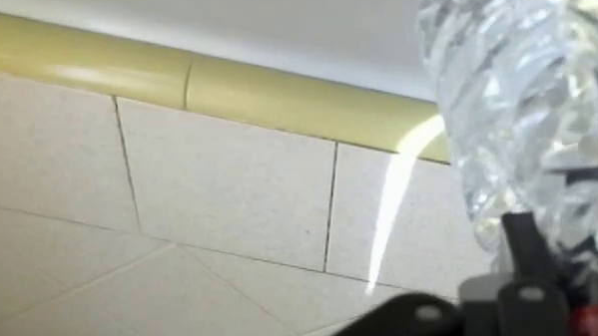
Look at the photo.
### how far away is the bottle at (x=532, y=56) from the camera in this shot
159 mm

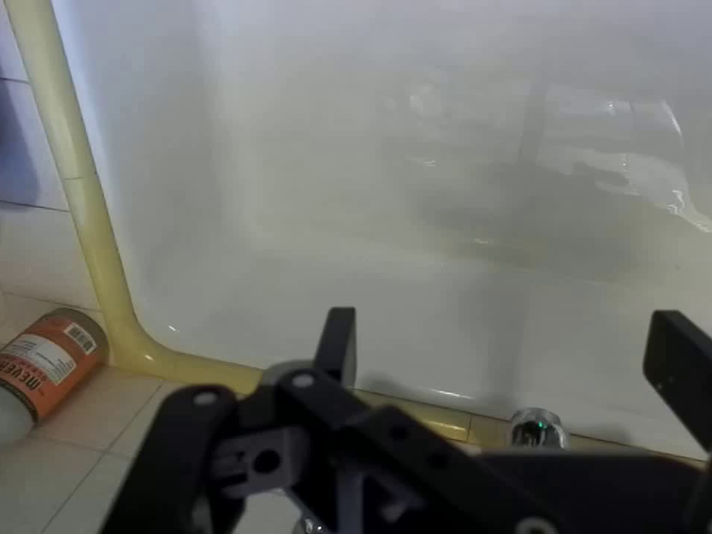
### how far away is the tap at (x=538, y=428) from the camera in this shot
224 mm

